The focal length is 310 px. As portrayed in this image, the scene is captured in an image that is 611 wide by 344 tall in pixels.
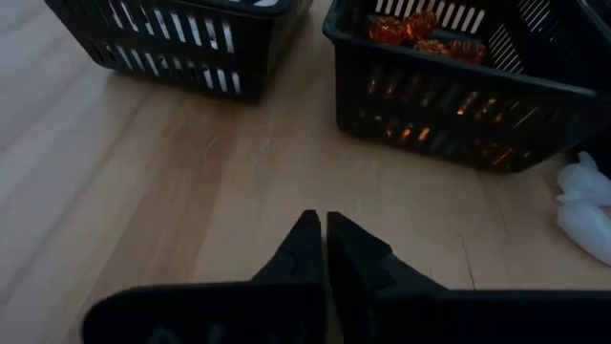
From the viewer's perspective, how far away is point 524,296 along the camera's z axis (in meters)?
0.04

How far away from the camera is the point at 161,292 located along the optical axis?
0.116 ft

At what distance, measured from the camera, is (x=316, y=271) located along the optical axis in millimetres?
66

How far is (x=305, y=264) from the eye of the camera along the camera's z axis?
0.224 feet

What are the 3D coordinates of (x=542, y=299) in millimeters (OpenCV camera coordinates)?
(29, 15, 38)

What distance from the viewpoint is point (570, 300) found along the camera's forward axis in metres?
0.04

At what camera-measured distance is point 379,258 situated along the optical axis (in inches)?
2.86

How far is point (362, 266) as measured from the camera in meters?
0.07

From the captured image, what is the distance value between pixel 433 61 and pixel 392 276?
0.10 metres

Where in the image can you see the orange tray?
[458, 87]

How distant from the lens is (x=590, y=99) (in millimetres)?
126

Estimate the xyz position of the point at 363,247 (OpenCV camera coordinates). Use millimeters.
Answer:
(14, 19, 80)
